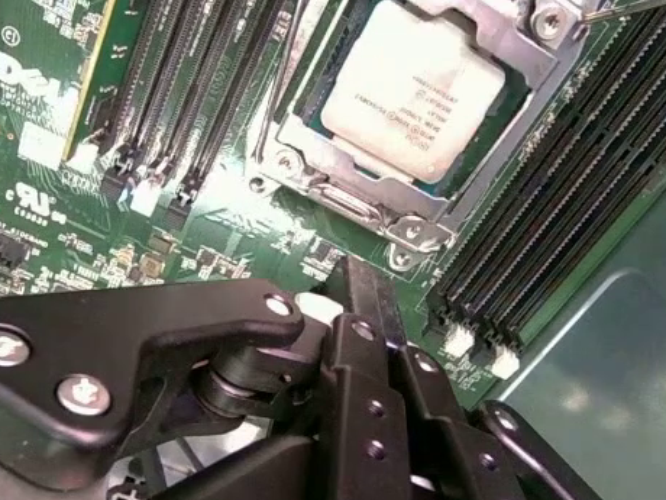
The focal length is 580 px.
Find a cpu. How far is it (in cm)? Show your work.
Location: (416, 92)
Endpoints: (350, 54), (478, 126)
Apparent size = sqrt((478 - 350)^2 + (126 - 54)^2) = 147 px
Actual size ≈ 4.4 cm
Depth = focal length * actual size / apparent size = 580 * 4.4 / 147 = 17.4 cm
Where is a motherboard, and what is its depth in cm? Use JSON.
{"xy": [26, 148], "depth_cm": 18.5}
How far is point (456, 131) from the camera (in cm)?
17.2
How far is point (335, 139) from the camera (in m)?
0.175
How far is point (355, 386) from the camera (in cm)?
10.0
